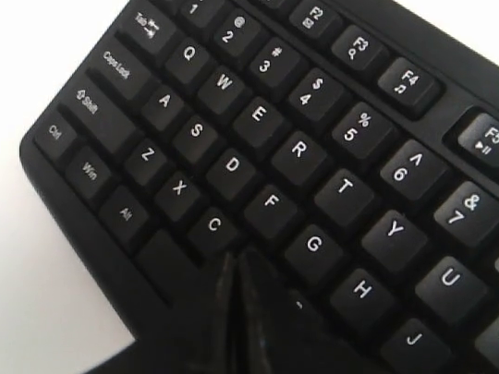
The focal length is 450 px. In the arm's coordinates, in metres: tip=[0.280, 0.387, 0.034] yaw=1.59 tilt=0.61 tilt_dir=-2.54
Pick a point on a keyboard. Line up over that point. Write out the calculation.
Keyboard: at (290, 117)
Spot straight below the gripper: (263, 298)
Gap right in the picture ≈ 0.008 m
Gap up in the picture ≈ 0.060 m
Picture right, in the arm's axes = (cos(yaw), sin(yaw)) = (cos(1.59), sin(1.59)) = (-0.019, 1.000)
Picture up, in the arm's axes = (-sin(yaw), cos(yaw)) = (-1.000, -0.019)
Move = gap right · picture right + gap up · picture up = 0.008 · (-0.019, 1.000) + 0.060 · (-1.000, -0.019) = (-0.060, 0.007) m
New position = tip + move = (0.280, 0.387) + (-0.060, 0.007) = (0.220, 0.394) m
Distance to move = √((-0.060)² + 0.007²) = 0.060 m
Lined up before moving (within 0.02 m)? 0.060 ≥ 0.02, so no
